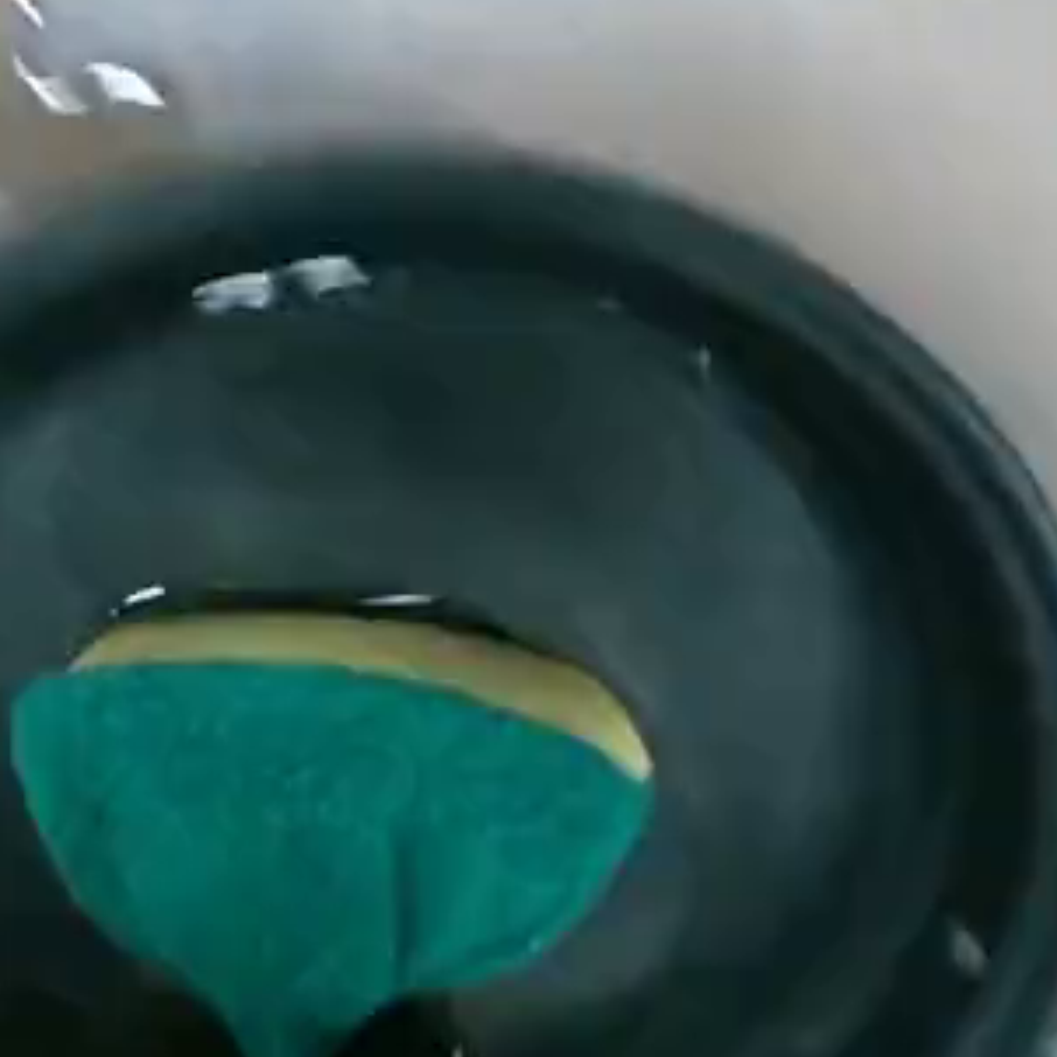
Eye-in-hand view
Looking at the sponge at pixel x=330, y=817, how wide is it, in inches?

2 in

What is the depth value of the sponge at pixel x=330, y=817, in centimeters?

14 cm

